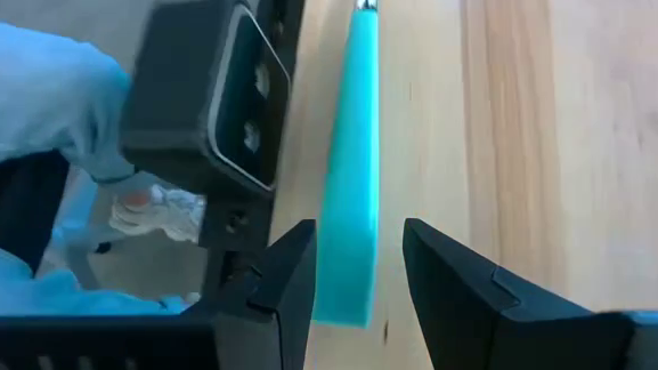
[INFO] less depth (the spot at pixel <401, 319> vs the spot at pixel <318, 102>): spot at pixel <401, 319>
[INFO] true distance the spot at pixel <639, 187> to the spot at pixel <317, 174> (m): 0.104
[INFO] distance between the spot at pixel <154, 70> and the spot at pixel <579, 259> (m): 0.130
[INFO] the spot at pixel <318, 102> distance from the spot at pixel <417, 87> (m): 0.037
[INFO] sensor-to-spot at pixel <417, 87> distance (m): 0.135
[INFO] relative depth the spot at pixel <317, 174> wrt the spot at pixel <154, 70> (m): 0.046
